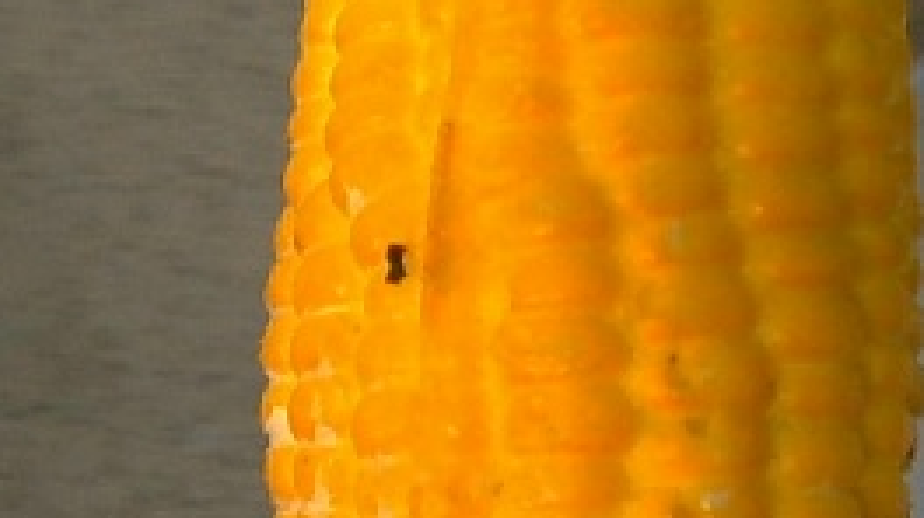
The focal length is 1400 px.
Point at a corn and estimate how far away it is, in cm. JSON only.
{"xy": [596, 390], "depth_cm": 7.6}
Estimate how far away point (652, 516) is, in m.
0.075
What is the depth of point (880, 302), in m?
0.082
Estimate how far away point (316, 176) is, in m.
0.087
